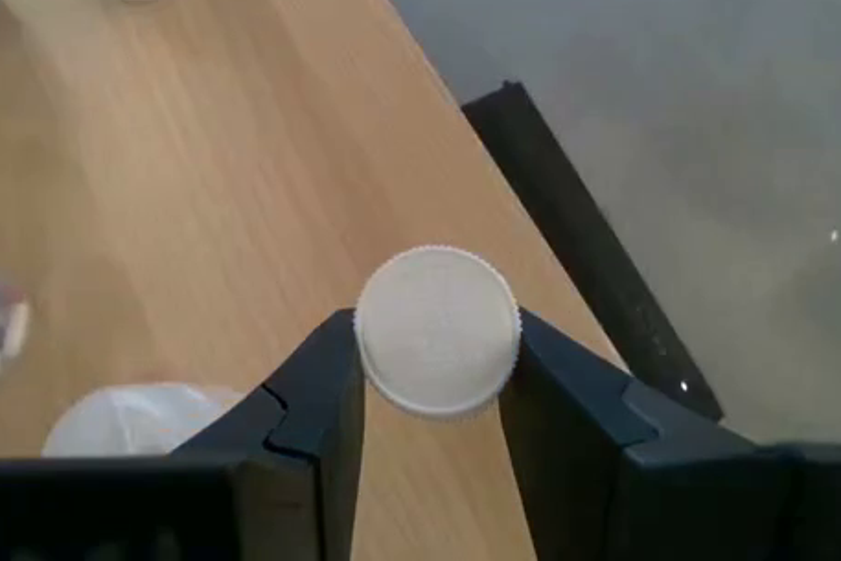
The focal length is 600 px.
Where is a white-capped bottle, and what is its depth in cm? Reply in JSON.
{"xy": [438, 326], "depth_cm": 8.9}
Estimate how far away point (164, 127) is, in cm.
19.5
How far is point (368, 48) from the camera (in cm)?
20.0
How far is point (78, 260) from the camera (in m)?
0.184
